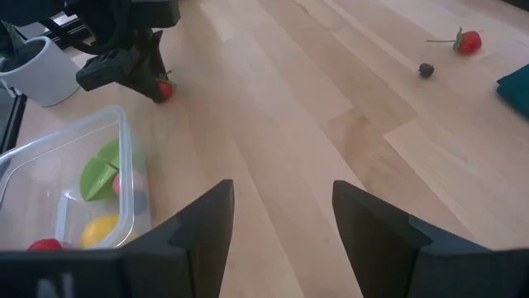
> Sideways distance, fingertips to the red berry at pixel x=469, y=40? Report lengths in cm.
Roughly 22.2 cm to the right.
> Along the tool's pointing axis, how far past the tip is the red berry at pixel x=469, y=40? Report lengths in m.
Around 0.229 m forward.
